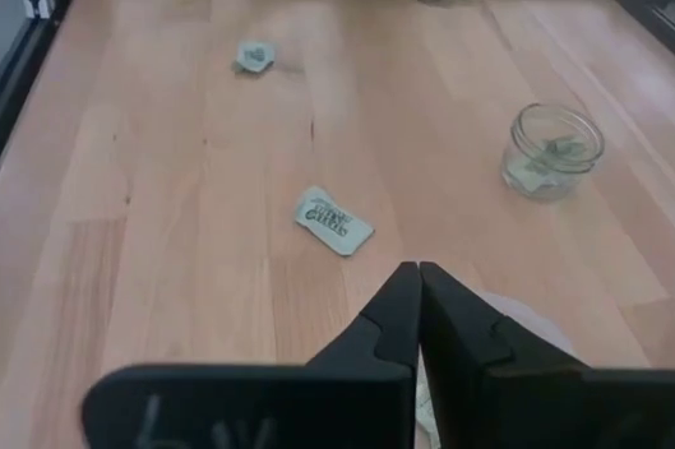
If the jar seen at column 553, row 151 were moved slightly leftward in the frame, would it get farther from the light green Stevia packet seen at column 338, row 227 in the image?
a. no
b. yes
a. no
In the camera image, which way does the gripper travel when it goes straight from the light green Stevia packet seen at column 338, row 227 over to the jar seen at column 553, row 151: left or right?
a. left
b. right
b. right
If y counts upward from the bottom of the image, does max(y of the jar seen at column 553, row 151, y of the light green Stevia packet seen at column 338, row 227) equal the y of the jar seen at column 553, row 151?
a. yes
b. no
a. yes
